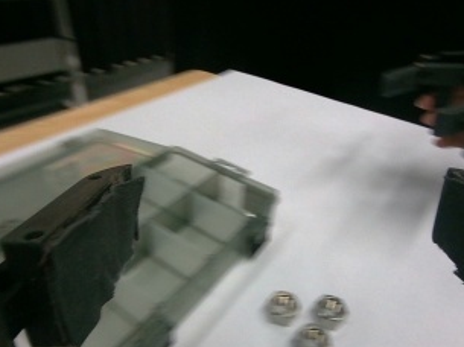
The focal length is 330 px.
- How much is the width of the hex nut at (283,305)? Tell me briefly.
- 2.4 centimeters or so.
